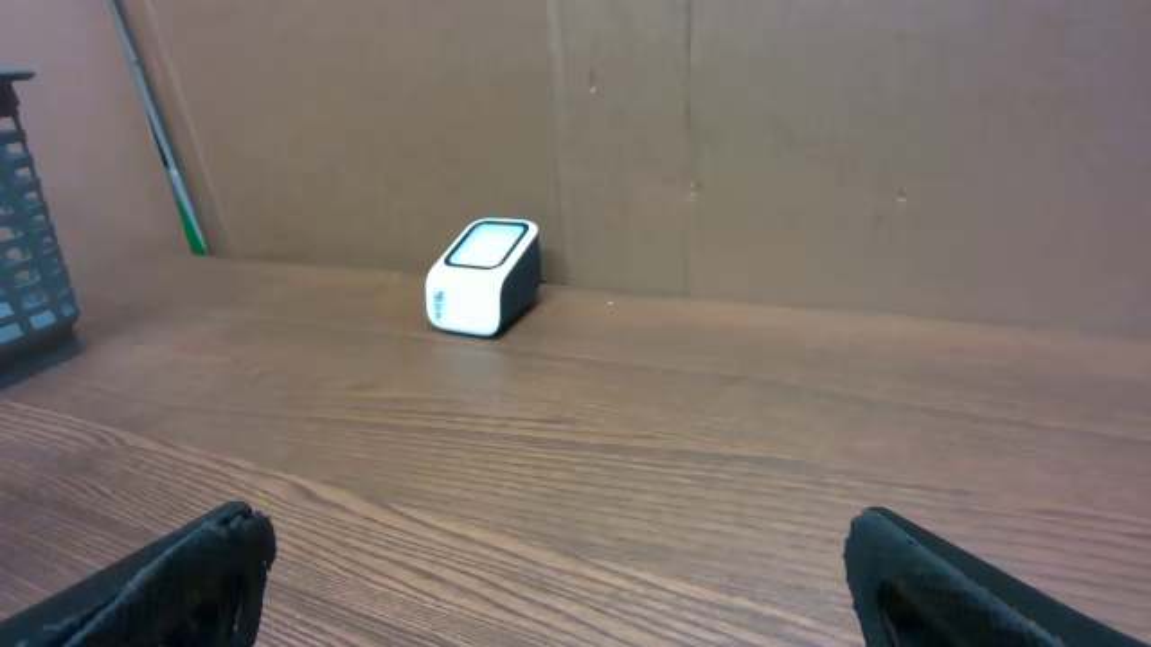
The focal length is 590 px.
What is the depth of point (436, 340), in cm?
59.4
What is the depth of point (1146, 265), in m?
0.475
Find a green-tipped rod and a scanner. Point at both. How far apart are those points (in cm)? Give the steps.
Green-tipped rod: pixel (164, 144), depth ~ 95.7 cm
Scanner: pixel (482, 277), depth ~ 57.5 cm
Difference across the image ~ 63.7 cm
Depth difference = 95.7 - 57.5 = 38.2 cm
Straight-line distance = sqrt(difference across the image**2 + depth difference**2) = sqrt(63.7**2 + 38.2**2) = 74.3 cm
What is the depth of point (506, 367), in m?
0.532
